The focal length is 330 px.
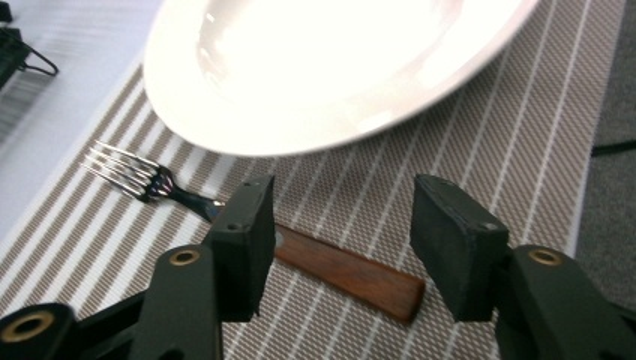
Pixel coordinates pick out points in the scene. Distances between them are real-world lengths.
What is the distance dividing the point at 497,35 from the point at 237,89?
12.9 centimetres

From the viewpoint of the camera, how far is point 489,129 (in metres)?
0.14

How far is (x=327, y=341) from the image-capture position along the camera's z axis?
12.6 cm

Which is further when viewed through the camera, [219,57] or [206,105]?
[219,57]

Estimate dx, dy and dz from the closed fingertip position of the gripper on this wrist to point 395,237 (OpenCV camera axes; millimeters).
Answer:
(23, 17, 22)

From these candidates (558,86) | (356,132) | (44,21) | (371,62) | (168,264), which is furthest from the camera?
(44,21)

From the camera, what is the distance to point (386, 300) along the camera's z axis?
11.9 centimetres

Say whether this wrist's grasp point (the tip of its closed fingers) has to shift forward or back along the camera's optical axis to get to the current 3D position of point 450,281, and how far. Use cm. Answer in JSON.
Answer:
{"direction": "back", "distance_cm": 3.7}

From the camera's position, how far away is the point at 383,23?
7.02 inches

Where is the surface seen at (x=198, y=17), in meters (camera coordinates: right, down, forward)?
(-0.075, -0.102, 0.204)

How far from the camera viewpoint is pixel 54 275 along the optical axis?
0.19 m

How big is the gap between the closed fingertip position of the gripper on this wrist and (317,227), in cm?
4.0

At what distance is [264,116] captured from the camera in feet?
0.48

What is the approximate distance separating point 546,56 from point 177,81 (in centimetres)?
18.2

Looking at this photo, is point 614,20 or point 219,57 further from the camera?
point 219,57

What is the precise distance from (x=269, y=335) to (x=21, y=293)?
0.559 feet

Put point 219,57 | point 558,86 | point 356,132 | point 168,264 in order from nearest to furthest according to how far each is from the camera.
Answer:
point 168,264, point 356,132, point 558,86, point 219,57

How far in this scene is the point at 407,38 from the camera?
0.17m

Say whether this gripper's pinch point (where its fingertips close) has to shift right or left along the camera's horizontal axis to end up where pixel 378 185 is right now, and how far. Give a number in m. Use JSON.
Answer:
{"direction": "right", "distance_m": 0.019}

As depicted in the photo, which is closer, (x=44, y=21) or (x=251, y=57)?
(x=251, y=57)

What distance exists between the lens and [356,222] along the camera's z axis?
143 millimetres

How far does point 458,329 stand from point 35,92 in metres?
0.39

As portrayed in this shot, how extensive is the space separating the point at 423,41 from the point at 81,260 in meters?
0.23

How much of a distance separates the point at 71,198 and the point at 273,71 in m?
0.16

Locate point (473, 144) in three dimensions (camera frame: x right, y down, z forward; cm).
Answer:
(6.7, -1.5, 14.0)

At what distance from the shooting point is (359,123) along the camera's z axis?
0.12 m

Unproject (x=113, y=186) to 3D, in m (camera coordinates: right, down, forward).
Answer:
(-0.130, 0.005, 0.207)
